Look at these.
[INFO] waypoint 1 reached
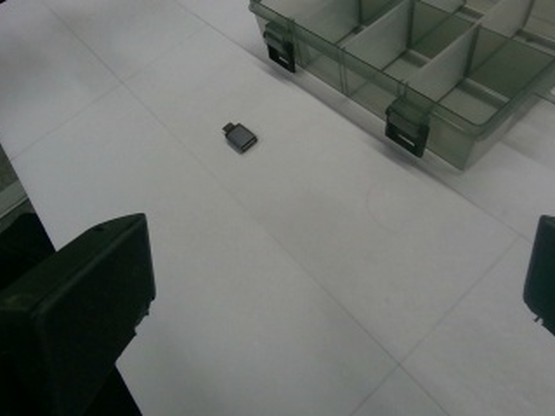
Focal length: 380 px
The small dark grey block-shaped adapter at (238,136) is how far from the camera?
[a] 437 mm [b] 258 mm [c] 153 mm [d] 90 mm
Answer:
b
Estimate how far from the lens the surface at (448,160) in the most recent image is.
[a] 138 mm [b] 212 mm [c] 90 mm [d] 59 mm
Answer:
b
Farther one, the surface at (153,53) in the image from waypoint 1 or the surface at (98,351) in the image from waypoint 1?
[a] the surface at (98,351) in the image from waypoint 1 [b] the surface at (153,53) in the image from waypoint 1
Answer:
b
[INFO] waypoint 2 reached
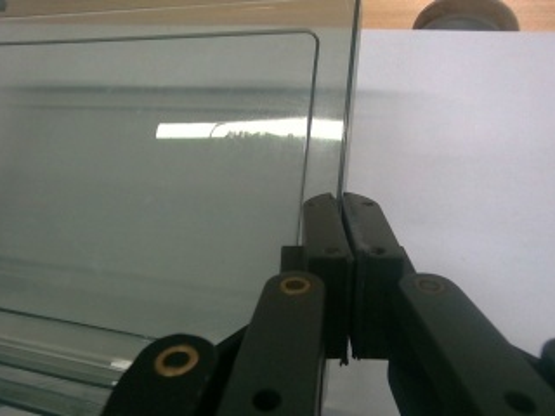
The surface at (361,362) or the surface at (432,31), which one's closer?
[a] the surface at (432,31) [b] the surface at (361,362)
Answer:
b
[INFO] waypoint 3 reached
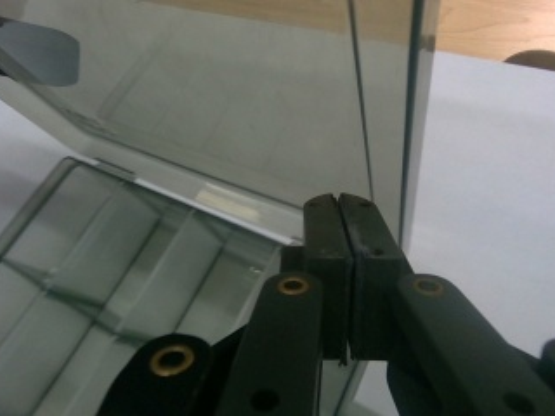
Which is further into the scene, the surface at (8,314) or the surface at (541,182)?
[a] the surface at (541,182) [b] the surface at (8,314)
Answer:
b
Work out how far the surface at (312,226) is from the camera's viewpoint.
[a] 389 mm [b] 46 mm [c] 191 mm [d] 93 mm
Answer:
d
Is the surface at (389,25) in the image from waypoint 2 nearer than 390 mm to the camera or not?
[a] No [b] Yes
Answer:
b
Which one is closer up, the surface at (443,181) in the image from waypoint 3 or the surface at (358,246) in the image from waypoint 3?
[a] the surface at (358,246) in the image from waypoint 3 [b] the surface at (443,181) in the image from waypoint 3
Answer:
a
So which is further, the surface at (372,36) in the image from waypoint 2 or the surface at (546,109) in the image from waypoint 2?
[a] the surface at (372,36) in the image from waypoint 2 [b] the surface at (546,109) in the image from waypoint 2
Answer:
a
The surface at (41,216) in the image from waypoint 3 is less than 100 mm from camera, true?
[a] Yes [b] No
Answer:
b
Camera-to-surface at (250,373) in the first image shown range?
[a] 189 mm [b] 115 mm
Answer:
a
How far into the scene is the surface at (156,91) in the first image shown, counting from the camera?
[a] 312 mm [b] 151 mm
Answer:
a
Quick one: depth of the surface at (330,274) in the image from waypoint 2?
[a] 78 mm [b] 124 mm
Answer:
a
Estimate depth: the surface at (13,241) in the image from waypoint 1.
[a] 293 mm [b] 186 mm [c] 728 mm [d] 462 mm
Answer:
a
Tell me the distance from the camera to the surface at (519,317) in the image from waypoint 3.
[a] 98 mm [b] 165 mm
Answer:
b
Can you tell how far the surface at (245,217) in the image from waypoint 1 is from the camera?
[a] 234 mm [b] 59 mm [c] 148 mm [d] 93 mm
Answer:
a
